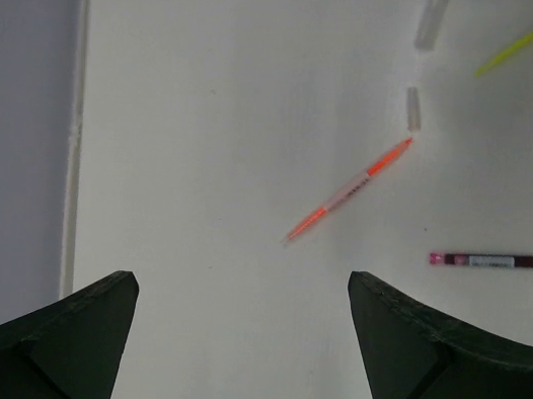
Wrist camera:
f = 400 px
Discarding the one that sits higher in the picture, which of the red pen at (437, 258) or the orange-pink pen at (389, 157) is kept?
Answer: The red pen
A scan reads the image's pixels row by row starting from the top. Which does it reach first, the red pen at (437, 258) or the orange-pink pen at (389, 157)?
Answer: The orange-pink pen
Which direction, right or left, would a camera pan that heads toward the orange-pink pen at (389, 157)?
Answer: Right
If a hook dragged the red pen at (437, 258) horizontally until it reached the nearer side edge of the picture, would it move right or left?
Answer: Right
